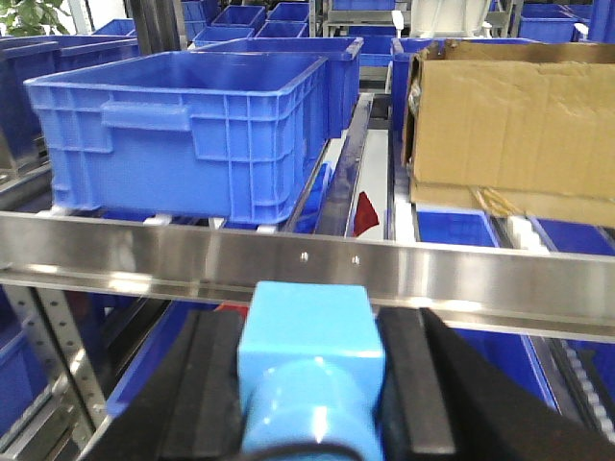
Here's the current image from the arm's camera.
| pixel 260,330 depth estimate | 10.0 centimeters |
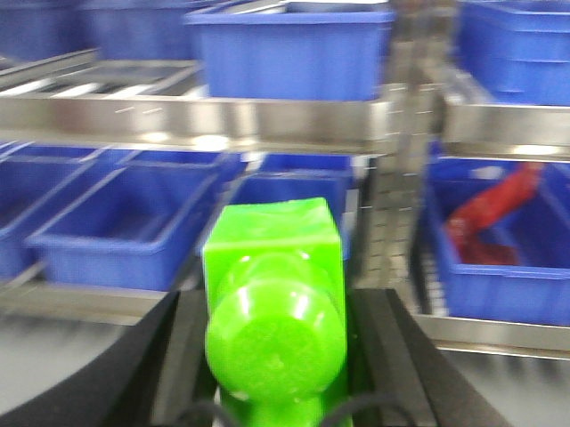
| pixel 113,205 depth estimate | 127.2 centimeters |
